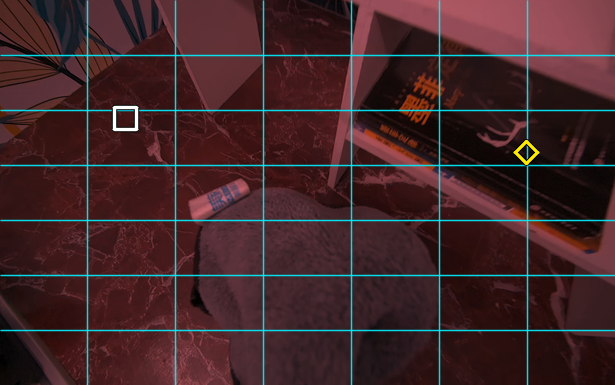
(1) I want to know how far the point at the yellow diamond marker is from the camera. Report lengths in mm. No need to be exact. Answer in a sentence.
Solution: The camera is separated from the point at the yellow diamond marker by 222 mm.
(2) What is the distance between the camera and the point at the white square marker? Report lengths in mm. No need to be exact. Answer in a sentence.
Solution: Seen from the camera, the point at the white square marker lies at a depth of 426 mm.
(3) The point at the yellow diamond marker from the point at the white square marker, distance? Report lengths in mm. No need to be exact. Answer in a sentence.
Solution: The direct distance between the point at the yellow diamond marker and the point at the white square marker works out to 560 mm.
